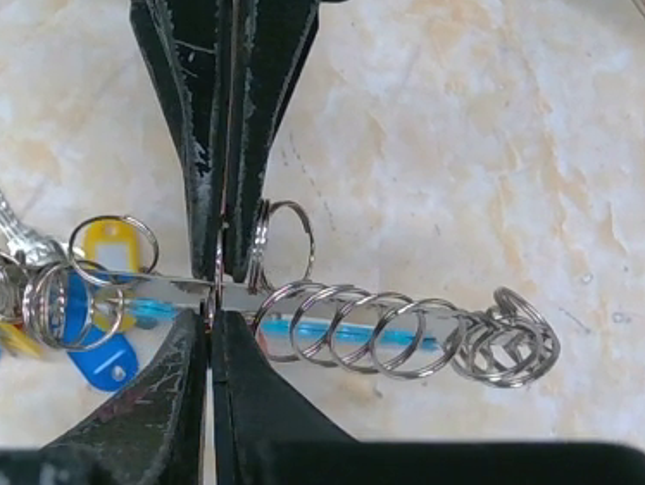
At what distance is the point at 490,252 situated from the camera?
1.085ft

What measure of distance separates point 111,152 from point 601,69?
255 millimetres

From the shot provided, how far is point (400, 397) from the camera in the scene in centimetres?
30.4

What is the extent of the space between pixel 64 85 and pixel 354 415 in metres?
0.19

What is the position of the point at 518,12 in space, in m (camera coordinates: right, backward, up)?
(0.100, -0.360, 0.118)

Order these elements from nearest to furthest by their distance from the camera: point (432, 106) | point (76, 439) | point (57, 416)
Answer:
1. point (76, 439)
2. point (57, 416)
3. point (432, 106)

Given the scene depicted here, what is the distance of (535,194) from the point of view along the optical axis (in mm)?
344

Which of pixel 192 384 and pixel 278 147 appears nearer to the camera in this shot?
pixel 192 384

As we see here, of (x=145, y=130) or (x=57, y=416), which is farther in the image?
(x=145, y=130)

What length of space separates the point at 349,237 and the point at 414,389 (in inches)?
2.87

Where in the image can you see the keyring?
[371, 328]

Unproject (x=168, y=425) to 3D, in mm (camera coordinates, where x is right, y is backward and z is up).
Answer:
(-19, -83, -23)

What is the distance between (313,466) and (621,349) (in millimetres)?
343

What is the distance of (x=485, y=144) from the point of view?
34.0 centimetres

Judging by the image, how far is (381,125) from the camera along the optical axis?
0.32 m

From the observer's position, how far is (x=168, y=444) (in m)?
0.08

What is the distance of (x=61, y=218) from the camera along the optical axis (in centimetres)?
27.1

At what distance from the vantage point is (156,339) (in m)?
0.27
